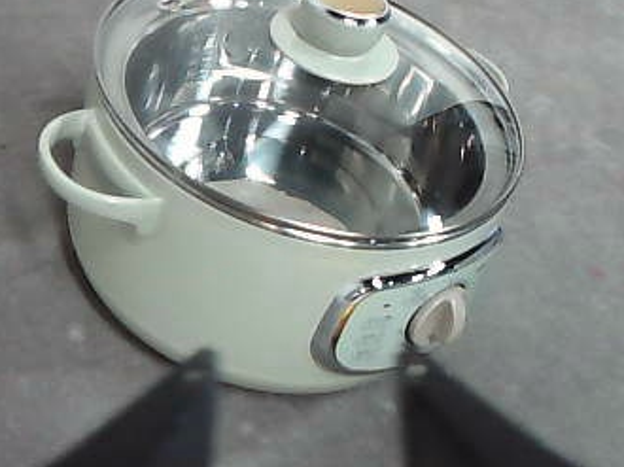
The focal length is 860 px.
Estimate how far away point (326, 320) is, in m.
0.410
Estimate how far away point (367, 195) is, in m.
0.572
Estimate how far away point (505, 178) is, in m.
0.463
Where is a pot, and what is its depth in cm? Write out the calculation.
Location: (258, 276)
Edges: (90, 95), (482, 262)
Span in the image = sqrt((482 - 90)**2 + (262 - 95)**2) = 426 px
Physical span ~ 21.0 cm
Depth = focal length * physical span / span in the image = 860 * 21.0 / 426 = 42.4 cm
